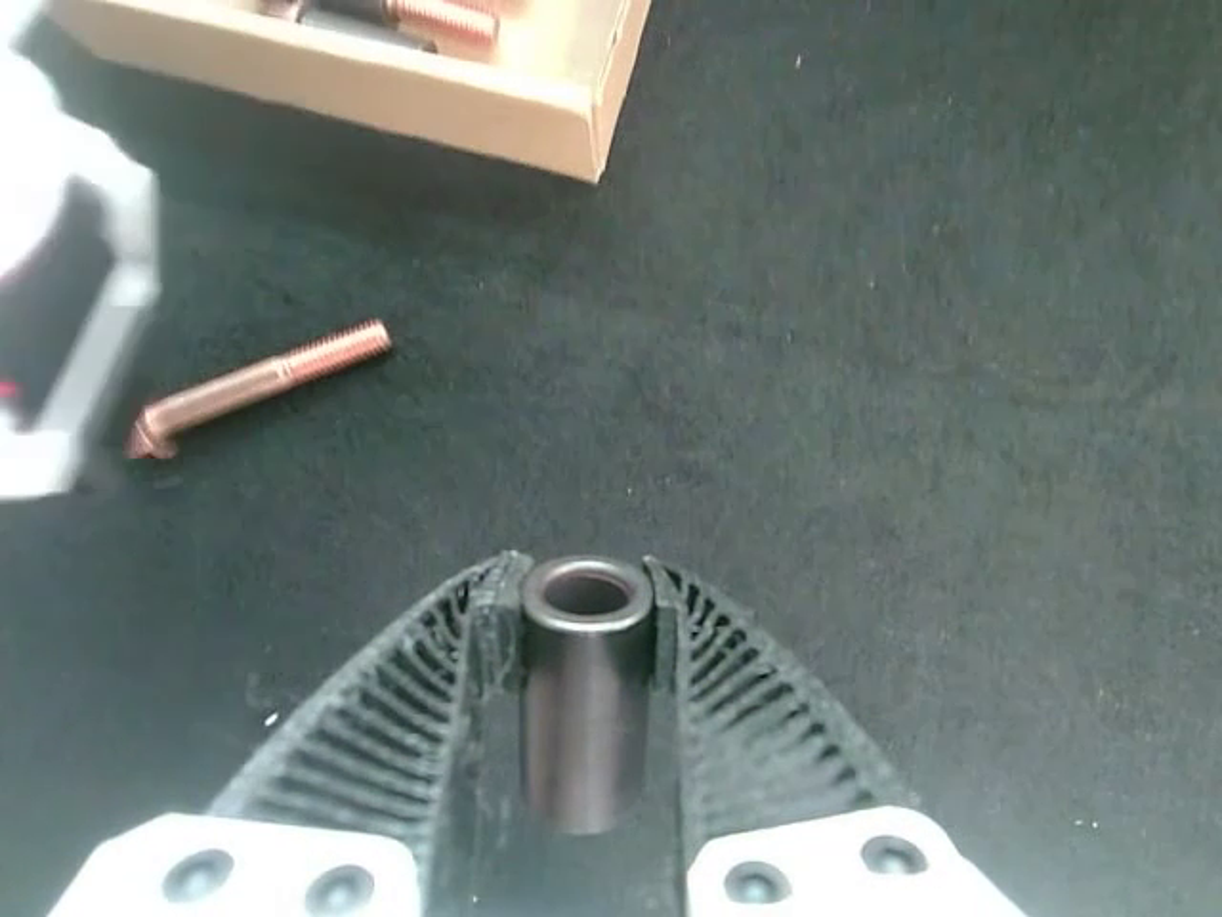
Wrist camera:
the sleeve at pixel (583, 669), width
Measure in cm. Round it. Number only.
=> 2
Before I go further, how long is the sleeve at pixel (583, 669) in cm? Round it. Number only.
=> 4
From where this photo was taken, how far away is the sleeve at pixel (583, 669) in cm? Round it. Number only.
=> 12
